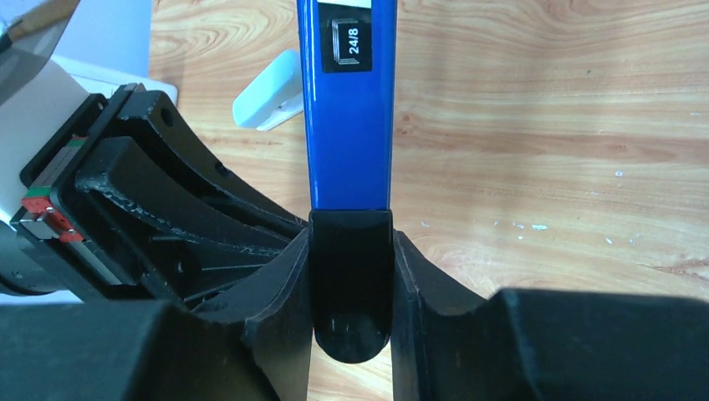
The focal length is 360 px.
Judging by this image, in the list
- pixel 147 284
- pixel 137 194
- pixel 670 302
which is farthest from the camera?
pixel 147 284

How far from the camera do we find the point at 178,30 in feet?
1.52

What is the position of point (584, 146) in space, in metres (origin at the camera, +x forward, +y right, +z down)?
(0.219, 0.144, -0.032)

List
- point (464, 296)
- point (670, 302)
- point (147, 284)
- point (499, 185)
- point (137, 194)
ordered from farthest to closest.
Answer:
point (499, 185) → point (147, 284) → point (137, 194) → point (464, 296) → point (670, 302)

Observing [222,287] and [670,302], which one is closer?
[670,302]

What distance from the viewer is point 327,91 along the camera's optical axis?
0.10 metres

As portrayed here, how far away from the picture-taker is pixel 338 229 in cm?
11.2

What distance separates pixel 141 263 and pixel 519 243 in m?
0.22

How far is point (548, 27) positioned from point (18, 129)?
0.903 feet

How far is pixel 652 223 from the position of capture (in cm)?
20.1

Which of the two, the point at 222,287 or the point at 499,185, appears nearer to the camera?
the point at 222,287

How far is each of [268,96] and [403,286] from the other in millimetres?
249

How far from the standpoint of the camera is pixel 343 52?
0.09 metres

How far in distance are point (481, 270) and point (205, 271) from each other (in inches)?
7.24

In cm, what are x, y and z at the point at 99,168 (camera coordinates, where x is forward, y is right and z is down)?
(10.9, -7.7, -0.9)

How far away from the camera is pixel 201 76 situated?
437 millimetres

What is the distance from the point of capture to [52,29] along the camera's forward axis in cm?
11.8

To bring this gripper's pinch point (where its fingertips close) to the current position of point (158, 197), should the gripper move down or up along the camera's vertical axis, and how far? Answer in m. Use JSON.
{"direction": "up", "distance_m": 0.018}

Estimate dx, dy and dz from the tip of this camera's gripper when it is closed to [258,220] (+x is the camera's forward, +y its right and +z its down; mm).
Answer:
(14, -36, -8)

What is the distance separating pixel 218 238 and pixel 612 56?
0.791ft

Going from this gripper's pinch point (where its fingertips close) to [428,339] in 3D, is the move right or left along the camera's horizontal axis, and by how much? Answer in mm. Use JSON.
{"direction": "right", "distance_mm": 20}

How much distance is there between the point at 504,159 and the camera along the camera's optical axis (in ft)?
0.80

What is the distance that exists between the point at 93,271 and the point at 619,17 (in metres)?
0.29

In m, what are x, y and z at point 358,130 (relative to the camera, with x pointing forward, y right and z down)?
(0.103, 0.002, -0.019)

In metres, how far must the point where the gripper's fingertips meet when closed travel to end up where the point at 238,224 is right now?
0.04

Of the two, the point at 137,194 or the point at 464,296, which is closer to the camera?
the point at 464,296

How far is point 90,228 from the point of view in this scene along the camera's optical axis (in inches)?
4.49
